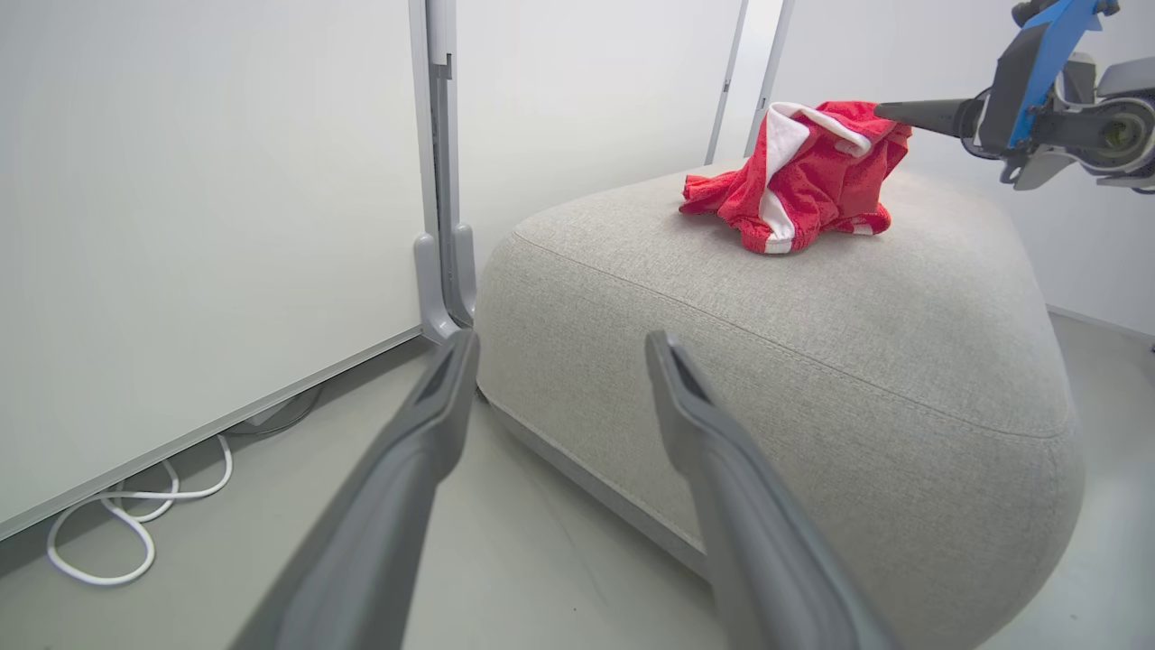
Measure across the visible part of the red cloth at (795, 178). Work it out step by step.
True span ≈ 12.4 cm
Edges: (795, 105), (795, 249)
Span in pixels = 249 − 105 = 144 px
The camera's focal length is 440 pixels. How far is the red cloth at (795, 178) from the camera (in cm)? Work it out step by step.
Depth = focal length × true span ÷ span in pixels = 440 × 12.4 ÷ 144 = 37.9 cm
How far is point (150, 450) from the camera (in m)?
0.494
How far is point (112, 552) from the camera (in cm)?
46.4
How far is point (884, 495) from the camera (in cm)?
28.8
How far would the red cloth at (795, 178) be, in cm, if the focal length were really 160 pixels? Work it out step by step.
Depth = focal length × true span ÷ span in pixels = 160 × 12.4 ÷ 144 = 13.8 cm
